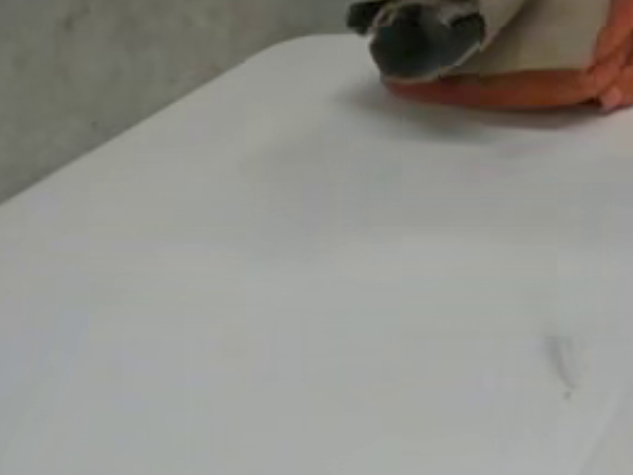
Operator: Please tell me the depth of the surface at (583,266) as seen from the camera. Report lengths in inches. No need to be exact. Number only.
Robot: 18
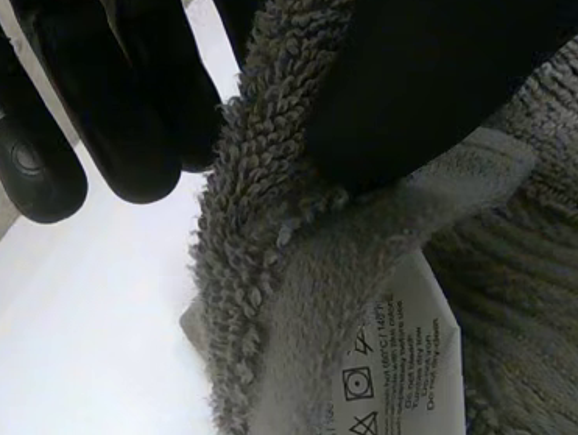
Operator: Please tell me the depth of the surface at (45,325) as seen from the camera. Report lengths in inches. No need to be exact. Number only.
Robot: 14
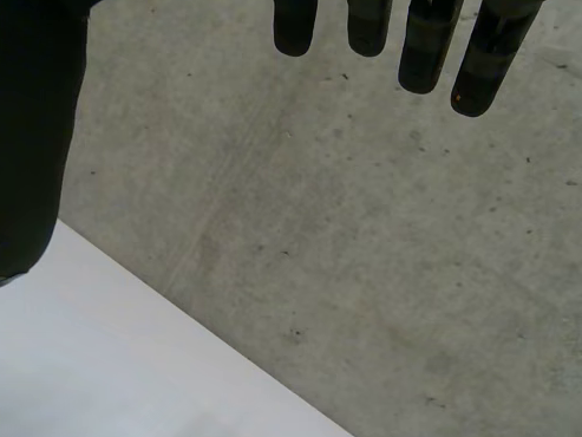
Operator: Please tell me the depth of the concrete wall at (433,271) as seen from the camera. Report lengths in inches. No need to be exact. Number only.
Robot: 25
